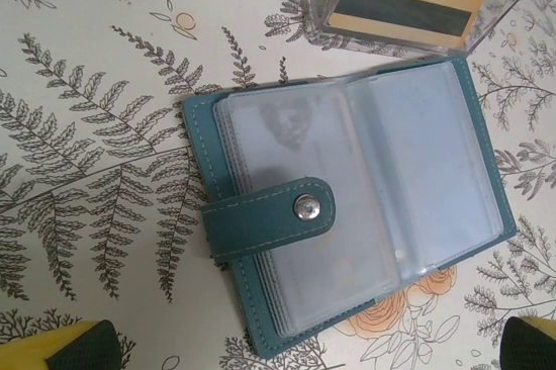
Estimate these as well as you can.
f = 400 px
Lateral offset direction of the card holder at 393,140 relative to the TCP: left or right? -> Right.
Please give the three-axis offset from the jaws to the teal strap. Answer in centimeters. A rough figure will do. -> It's 2 centimeters left, 0 centimeters up and 5 centimeters forward.
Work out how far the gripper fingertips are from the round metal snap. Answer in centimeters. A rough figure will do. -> Estimated at 6 centimeters.
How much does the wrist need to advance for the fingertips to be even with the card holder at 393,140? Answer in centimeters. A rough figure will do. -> Close to 11 centimeters.
